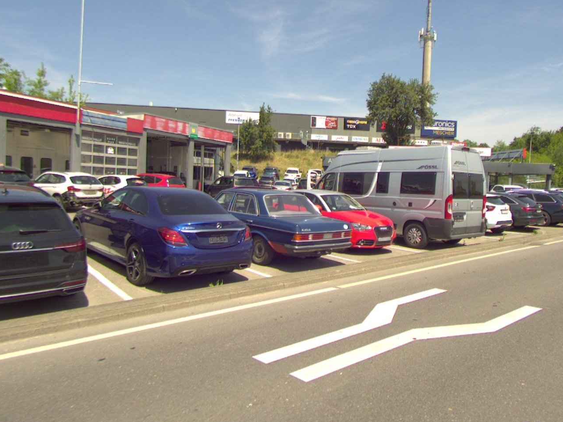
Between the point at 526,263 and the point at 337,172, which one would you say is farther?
the point at 337,172

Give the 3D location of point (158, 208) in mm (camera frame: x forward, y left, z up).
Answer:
(6683, 1887, 40)

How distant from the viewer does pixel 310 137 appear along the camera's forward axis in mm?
79667

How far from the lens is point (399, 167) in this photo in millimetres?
12127

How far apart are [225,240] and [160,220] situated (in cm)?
100

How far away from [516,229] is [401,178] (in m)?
8.14

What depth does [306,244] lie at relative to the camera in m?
8.06

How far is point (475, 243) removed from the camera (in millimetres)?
12955

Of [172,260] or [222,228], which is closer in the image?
[172,260]

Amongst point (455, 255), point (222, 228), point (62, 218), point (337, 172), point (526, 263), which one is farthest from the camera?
point (337, 172)

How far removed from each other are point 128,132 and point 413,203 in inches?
729

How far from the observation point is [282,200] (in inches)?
407

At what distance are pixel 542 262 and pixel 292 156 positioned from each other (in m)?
61.2

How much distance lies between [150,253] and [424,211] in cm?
765

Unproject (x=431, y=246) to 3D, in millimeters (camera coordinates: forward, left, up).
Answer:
(11959, -4063, -920)

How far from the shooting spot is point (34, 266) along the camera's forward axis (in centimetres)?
494

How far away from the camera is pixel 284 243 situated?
26.7ft

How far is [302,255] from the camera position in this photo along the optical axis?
27.3ft

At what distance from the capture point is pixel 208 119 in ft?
253

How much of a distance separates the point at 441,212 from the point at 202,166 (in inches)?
1292

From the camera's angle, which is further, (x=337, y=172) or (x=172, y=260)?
(x=337, y=172)

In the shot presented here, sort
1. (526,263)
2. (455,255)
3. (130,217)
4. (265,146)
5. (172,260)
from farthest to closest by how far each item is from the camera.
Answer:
(265,146), (455,255), (526,263), (130,217), (172,260)

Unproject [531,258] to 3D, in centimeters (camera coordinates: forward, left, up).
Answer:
(1004, -568, -103)
